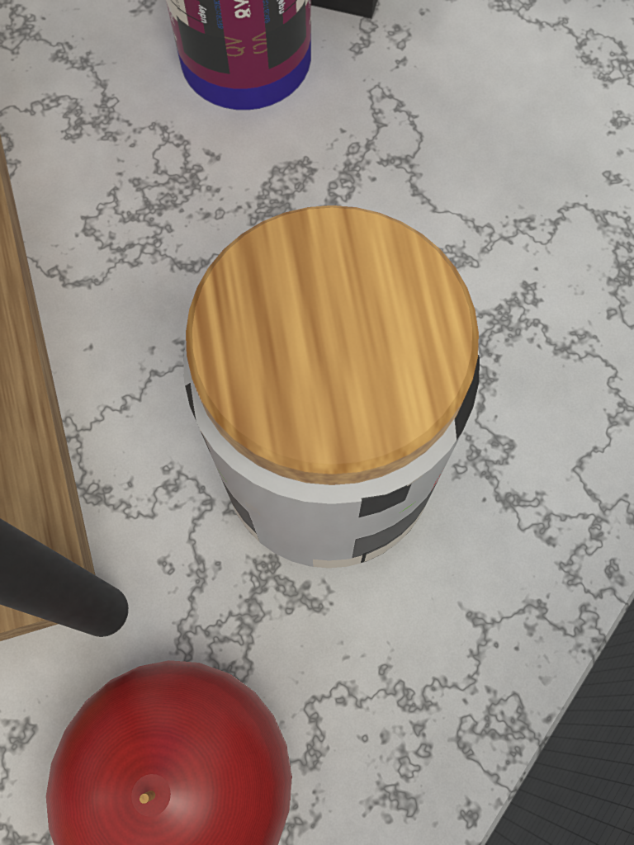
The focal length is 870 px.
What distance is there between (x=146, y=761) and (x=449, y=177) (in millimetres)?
279

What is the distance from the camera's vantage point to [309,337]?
22.5 centimetres

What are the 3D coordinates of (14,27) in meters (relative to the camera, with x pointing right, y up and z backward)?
(-0.149, 0.194, -0.426)

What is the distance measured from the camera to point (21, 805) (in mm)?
314

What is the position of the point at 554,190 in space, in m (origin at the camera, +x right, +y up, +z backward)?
(0.108, 0.106, -0.394)

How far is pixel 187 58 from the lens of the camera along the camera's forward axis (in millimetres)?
392

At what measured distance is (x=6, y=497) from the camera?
0.333 meters

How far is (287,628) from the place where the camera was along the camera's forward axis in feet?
1.093

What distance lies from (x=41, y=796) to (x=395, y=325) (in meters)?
0.220

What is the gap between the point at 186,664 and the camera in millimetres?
285

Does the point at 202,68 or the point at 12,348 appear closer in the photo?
the point at 12,348

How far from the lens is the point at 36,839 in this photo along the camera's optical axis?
1.018ft

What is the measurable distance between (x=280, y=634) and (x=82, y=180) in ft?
0.735

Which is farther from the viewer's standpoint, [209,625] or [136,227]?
[136,227]

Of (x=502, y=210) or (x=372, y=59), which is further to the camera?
(x=372, y=59)

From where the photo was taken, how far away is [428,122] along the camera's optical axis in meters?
0.407

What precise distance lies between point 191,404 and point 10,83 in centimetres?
26.1

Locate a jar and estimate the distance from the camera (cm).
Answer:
[331,379], 22.1 cm
